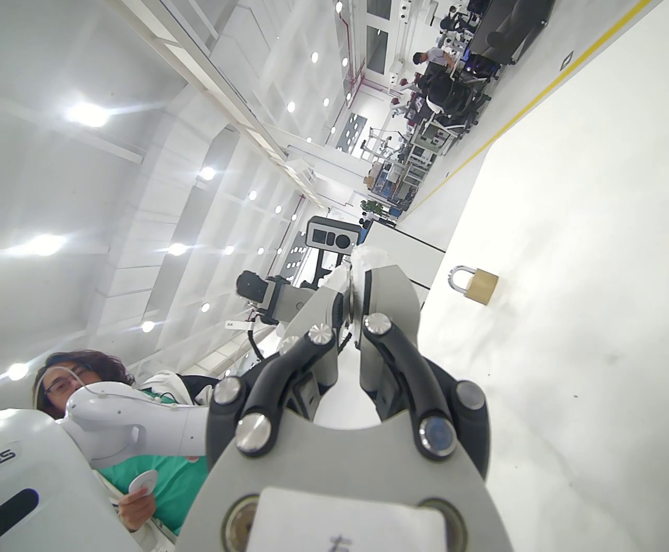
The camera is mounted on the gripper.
Operator: Need depth of point (x=395, y=243) from the camera.
Robot: 2.35m, roughly.
Operator: Depth comparison between point (x=502, y=43) and point (x=111, y=339): which is farther?
Robot: It would be point (x=111, y=339).
Operator: Which is at less depth: point (x=148, y=170) or point (x=524, y=347)?
Robot: Point (x=524, y=347), by the look of it.
Operator: Distance of point (x=467, y=309) from the lens?
Robot: It's roughly 0.39m from the lens.
Operator: What depth would a depth sensor at the camera report for point (x=527, y=5)?
Robot: 2.28m or so.
